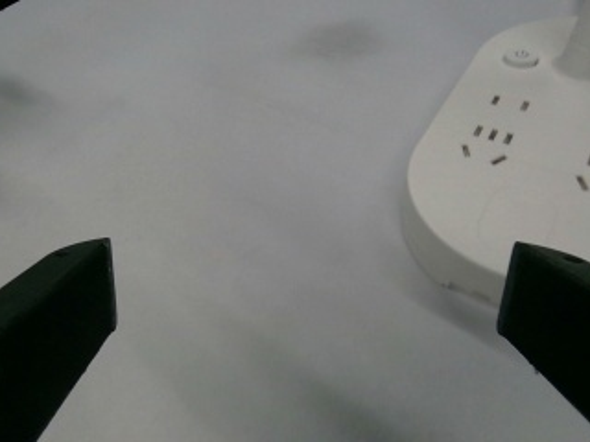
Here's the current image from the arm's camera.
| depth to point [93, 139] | 277 millimetres. |
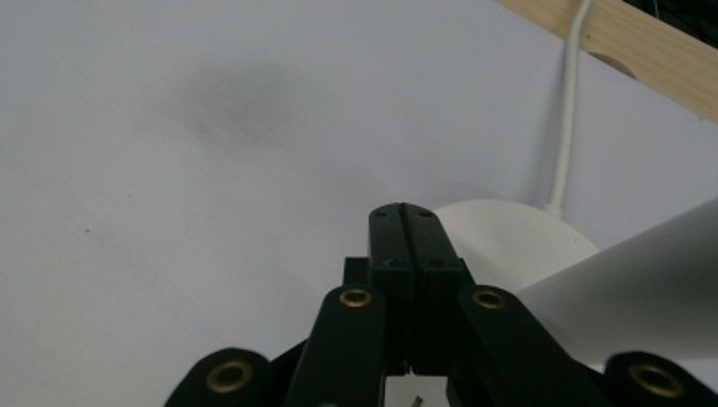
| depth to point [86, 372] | 143 millimetres. |
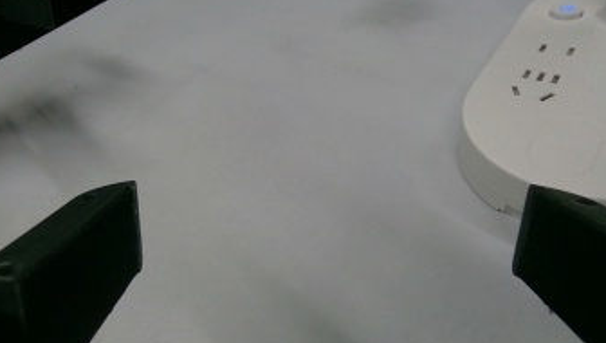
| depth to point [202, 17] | 422 millimetres. |
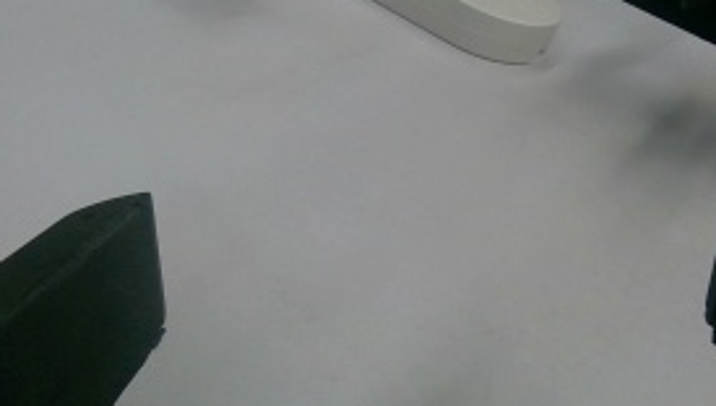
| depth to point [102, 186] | 211 millimetres. |
